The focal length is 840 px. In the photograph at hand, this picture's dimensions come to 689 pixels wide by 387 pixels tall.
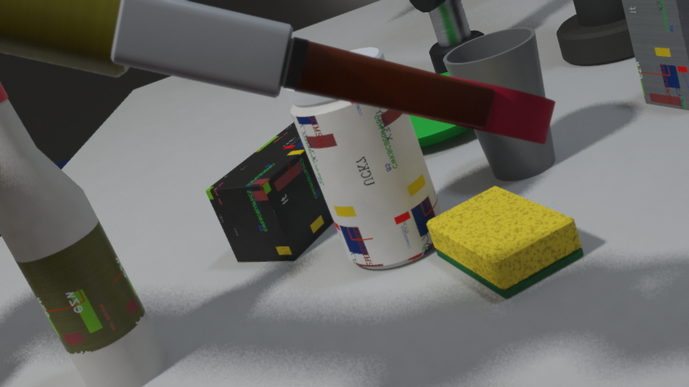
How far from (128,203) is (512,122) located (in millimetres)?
742

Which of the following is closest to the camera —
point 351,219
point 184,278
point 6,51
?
point 6,51

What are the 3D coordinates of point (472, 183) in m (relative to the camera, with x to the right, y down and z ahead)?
(0.107, -0.008, 0.702)

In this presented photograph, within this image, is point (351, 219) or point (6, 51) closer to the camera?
point (6, 51)

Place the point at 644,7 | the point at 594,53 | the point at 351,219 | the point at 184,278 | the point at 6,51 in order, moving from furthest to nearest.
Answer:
the point at 594,53
the point at 184,278
the point at 644,7
the point at 351,219
the point at 6,51

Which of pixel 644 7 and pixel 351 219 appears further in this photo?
pixel 644 7

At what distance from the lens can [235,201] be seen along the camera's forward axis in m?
0.69

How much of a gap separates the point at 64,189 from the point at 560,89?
1.642 ft

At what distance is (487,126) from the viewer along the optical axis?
1.113 feet

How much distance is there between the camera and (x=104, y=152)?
130.1 centimetres

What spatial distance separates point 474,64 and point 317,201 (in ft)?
0.59

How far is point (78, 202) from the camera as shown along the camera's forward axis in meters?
0.55

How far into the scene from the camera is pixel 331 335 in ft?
1.83

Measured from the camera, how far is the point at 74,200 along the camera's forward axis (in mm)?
551

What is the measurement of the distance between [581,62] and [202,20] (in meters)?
0.64

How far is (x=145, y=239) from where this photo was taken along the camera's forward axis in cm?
86.6

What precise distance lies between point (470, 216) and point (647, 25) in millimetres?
242

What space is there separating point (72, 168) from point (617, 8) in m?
0.83

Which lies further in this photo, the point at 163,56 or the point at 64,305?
the point at 64,305

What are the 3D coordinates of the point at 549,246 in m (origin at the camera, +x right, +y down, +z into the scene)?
(0.128, 0.033, 0.525)

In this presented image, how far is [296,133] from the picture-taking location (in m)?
0.76

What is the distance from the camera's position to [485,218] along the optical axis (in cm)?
56.9

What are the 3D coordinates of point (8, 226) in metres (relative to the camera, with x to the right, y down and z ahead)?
(-0.216, 0.022, 0.539)
